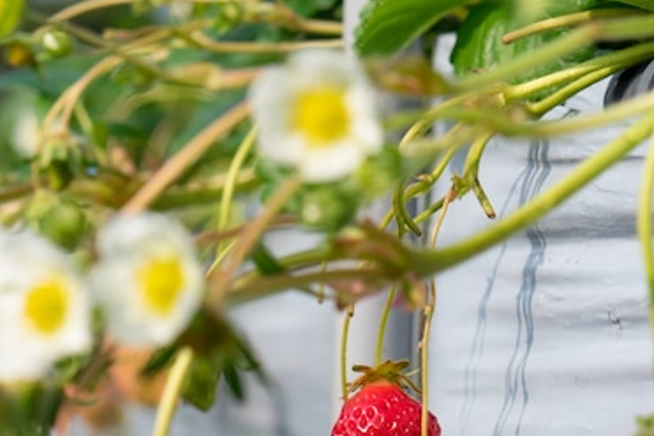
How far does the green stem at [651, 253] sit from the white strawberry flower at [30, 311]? 13.1 cm
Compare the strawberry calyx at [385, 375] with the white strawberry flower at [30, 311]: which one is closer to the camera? The white strawberry flower
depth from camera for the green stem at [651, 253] 51.1 cm
